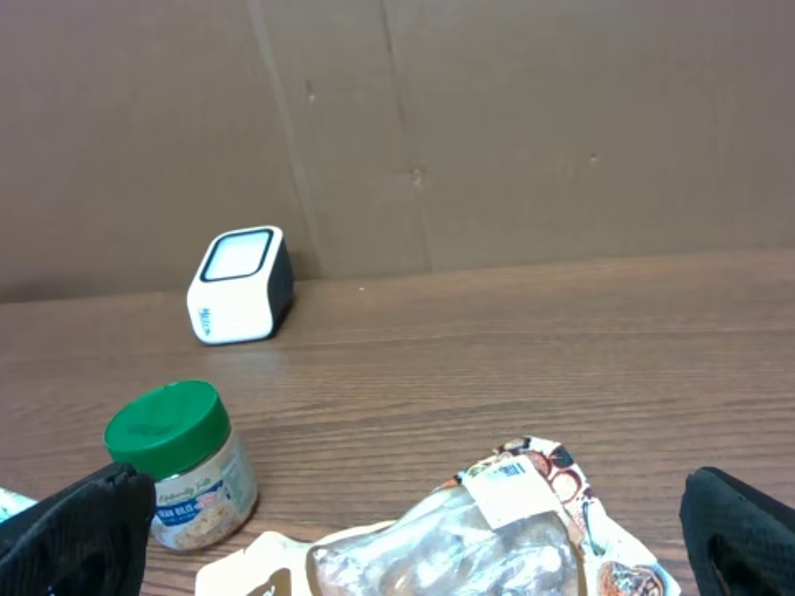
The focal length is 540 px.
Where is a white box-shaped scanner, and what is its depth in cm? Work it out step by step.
Position in the image: (239, 297)
Opposite edges: (189, 291), (293, 279)
Apparent span = √((293 - 189)² + (291 - 279)²) = 105 px
Real span ≈ 11.2 cm
Depth = focal length × real span / apparent span = 540 × 11.2 / 105 = 57.6 cm
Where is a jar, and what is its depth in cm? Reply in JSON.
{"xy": [169, 432], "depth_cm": 29.9}
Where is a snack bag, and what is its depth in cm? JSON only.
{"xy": [510, 532], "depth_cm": 26.2}
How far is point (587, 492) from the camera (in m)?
0.283
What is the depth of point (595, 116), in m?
0.543
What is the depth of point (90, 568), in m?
0.081
